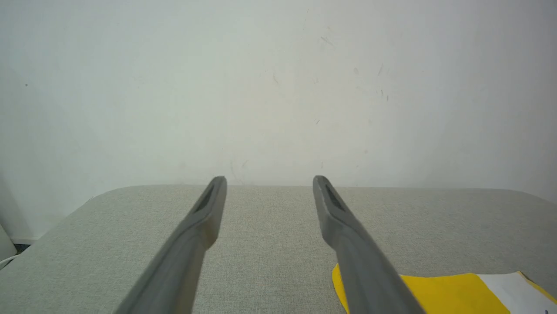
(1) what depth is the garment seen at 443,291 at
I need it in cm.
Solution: Approximately 22.7 cm.
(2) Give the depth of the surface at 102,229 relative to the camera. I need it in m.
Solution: About 0.339 m.
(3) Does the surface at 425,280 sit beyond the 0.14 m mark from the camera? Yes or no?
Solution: yes
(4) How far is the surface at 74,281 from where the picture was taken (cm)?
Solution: Its depth is about 24.8 cm.
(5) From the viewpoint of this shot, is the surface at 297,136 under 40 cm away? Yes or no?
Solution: no
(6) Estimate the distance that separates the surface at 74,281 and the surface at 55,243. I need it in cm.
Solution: About 11.8 cm.
